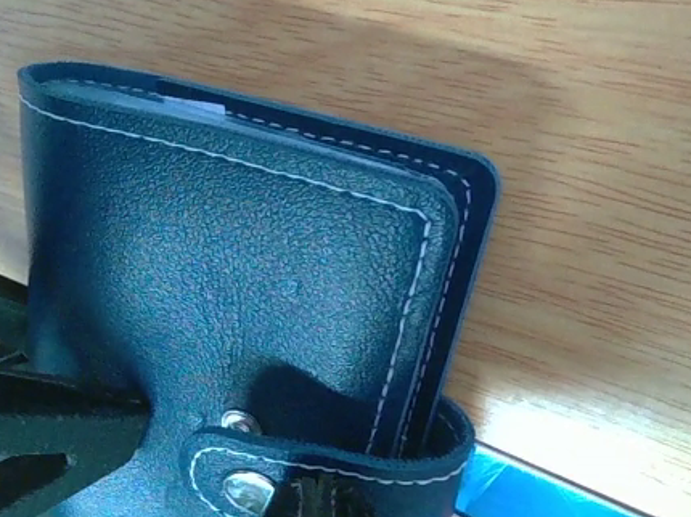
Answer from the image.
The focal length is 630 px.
Q1. What's the depth of pixel (x=625, y=34) in this frame? Use a full sentence.
A1. Pixel (x=625, y=34) has a depth from the camera of 0.081 meters.

Q2. What's the depth of pixel (x=460, y=366) in this frame? Use a full sentence.
A2. Pixel (x=460, y=366) has a depth from the camera of 0.104 meters.

Q3. What's the depth of pixel (x=214, y=288) in this frame? Use a full sentence.
A3. Pixel (x=214, y=288) has a depth from the camera of 0.096 meters.

Q4. What's the depth of pixel (x=635, y=325) in this frame? Use a full sentence.
A4. Pixel (x=635, y=325) has a depth from the camera of 0.091 meters.

Q5. What's the depth of pixel (x=4, y=191) in this frame? Use a full sentence.
A5. Pixel (x=4, y=191) has a depth from the camera of 0.131 meters.

Q6. What's the depth of pixel (x=106, y=48) in this frame? Use a full sentence.
A6. Pixel (x=106, y=48) has a depth from the camera of 0.110 meters.

Q7. Is pixel (x=629, y=222) out past 0.14 meters from the camera?
A7. No

